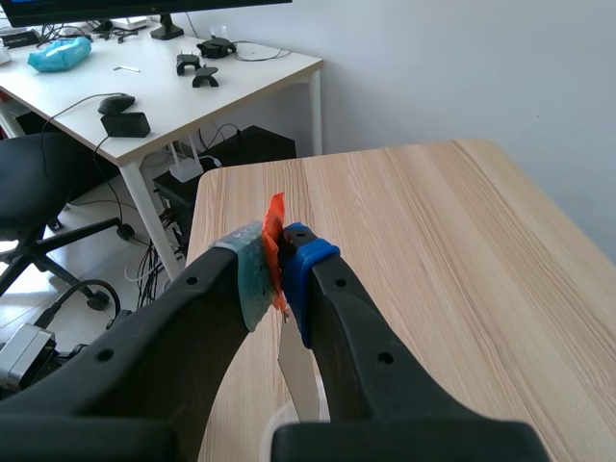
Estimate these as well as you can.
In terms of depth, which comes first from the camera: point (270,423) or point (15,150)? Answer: Point (270,423).
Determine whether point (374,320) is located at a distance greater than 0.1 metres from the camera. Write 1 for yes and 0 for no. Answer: 0
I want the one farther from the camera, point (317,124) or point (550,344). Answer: Point (317,124).
